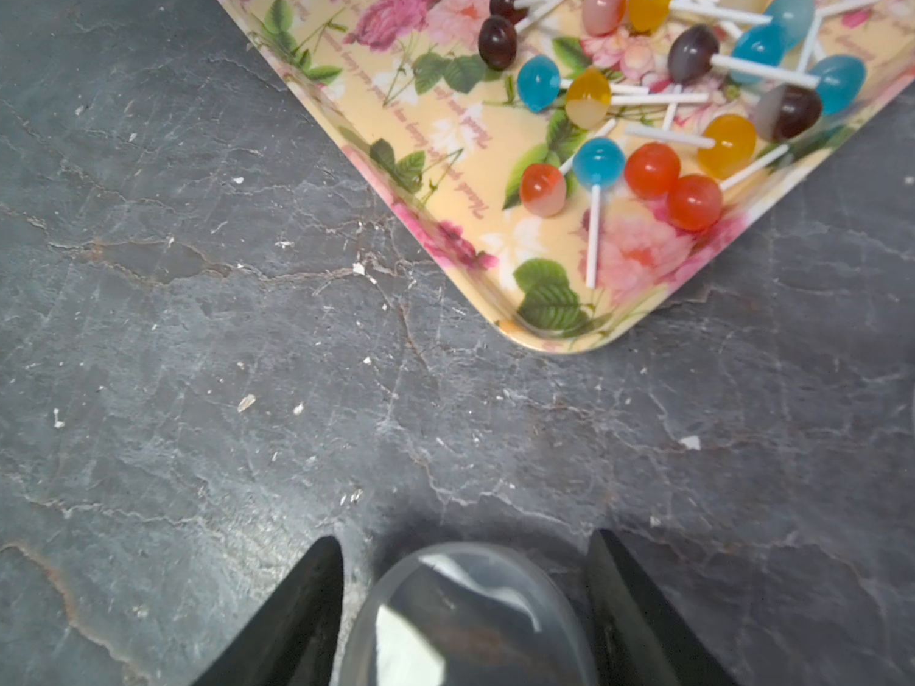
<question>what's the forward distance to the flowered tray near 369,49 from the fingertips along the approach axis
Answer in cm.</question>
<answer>Approx. 13.8 cm.</answer>
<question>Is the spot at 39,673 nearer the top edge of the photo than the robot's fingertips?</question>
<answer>No.</answer>
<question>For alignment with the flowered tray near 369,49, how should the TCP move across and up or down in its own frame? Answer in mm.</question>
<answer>You'd move 39 mm left and 111 mm up.</answer>
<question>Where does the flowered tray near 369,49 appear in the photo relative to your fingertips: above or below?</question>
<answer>In the photo, the flowered tray near 369,49 is above the fingertips.</answer>
